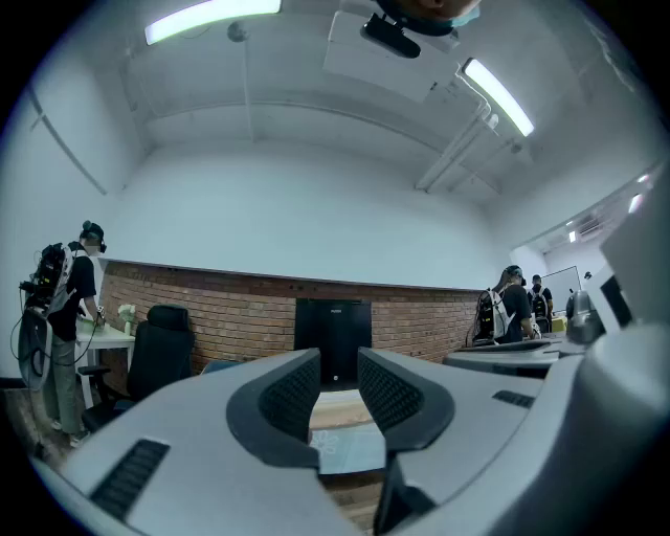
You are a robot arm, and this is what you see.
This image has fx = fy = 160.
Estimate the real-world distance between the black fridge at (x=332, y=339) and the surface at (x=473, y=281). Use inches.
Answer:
78.4
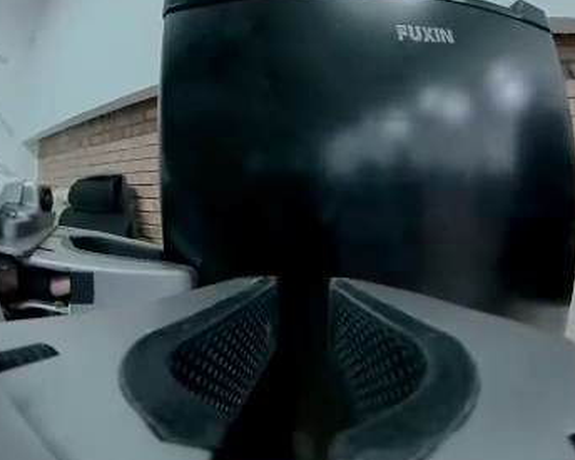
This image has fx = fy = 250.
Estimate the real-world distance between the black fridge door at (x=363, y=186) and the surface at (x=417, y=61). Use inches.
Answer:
3.6
